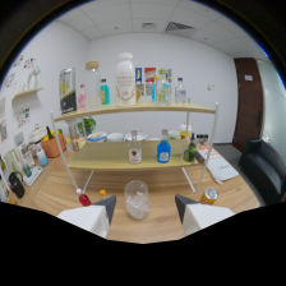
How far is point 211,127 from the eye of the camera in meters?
2.21

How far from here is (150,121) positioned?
6.988 feet

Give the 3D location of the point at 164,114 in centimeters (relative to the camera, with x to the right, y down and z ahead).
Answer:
(40.4, -56.9, 207.4)

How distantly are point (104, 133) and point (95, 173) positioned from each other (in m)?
0.32

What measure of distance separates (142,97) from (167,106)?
1845 mm

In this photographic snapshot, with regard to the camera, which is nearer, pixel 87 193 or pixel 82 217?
pixel 82 217

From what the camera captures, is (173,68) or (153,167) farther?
(173,68)

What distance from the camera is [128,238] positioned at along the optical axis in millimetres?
239

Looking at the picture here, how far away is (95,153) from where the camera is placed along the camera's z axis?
398 mm

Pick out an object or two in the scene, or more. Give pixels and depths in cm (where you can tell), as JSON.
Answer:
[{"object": "glass", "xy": [137, 199]}, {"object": "table", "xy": [160, 224], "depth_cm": 28.6}, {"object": "bottles", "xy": [164, 152], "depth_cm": 31.7}, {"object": "shelf", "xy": [128, 165], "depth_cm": 32.9}]

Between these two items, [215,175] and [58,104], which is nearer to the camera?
[215,175]

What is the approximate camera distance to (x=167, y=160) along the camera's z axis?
1.090ft

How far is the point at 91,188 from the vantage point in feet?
1.41

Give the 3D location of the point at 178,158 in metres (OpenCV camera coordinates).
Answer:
(0.115, 0.050, 0.352)

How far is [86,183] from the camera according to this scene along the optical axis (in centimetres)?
45.4

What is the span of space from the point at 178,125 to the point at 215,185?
1.90 meters

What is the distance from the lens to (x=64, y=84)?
0.22 m

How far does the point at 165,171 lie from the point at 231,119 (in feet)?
9.14
